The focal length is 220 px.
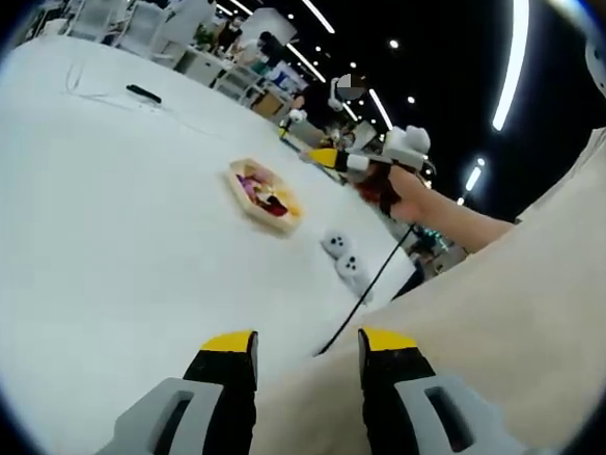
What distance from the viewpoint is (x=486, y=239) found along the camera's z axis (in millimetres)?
230

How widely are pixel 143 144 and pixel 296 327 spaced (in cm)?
40.5

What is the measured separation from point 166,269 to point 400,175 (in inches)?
13.22

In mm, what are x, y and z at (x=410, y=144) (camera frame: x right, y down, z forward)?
(169, -130, 301)

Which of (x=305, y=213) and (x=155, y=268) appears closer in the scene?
(x=155, y=268)

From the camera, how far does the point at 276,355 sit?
9.45 inches

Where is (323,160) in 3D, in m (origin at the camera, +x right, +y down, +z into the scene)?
(0.032, -0.106, 0.337)

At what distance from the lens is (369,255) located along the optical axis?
2.691 ft

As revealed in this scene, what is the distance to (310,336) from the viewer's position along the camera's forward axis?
307 mm

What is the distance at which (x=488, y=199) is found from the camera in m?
3.422

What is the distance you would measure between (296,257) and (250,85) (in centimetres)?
304.8

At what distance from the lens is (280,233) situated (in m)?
0.455

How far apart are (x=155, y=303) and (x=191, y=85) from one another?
3.028 feet

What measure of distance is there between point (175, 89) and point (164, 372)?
80.6cm

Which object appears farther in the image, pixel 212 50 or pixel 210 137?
pixel 212 50

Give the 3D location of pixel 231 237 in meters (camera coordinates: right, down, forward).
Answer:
(-0.112, 0.016, 0.336)

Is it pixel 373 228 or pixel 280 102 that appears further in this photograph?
pixel 280 102

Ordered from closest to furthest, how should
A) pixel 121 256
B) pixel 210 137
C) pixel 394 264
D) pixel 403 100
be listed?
1. pixel 121 256
2. pixel 210 137
3. pixel 394 264
4. pixel 403 100

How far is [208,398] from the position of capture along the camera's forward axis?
48 mm

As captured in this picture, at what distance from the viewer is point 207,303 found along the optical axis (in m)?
0.225

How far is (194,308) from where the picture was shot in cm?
20.9

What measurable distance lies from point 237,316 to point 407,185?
29.3 centimetres

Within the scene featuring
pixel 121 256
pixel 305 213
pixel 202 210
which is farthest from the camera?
pixel 305 213
